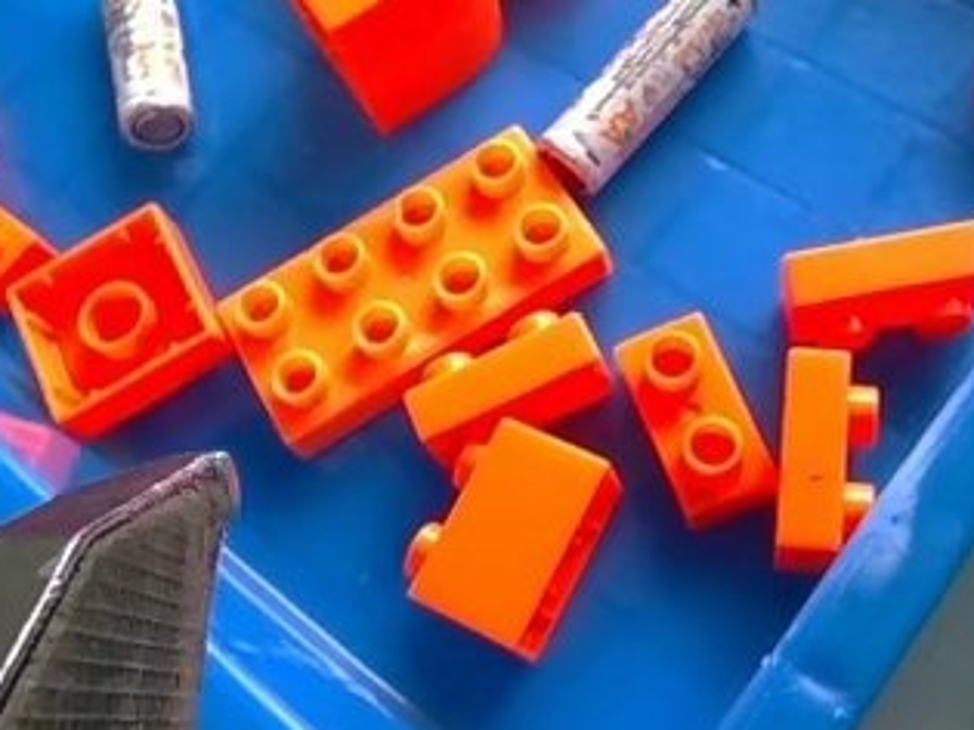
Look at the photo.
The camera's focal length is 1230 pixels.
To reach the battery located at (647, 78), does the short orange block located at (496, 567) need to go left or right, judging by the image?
right
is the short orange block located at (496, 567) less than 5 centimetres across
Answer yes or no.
Yes.
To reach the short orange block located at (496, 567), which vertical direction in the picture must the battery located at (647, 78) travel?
down
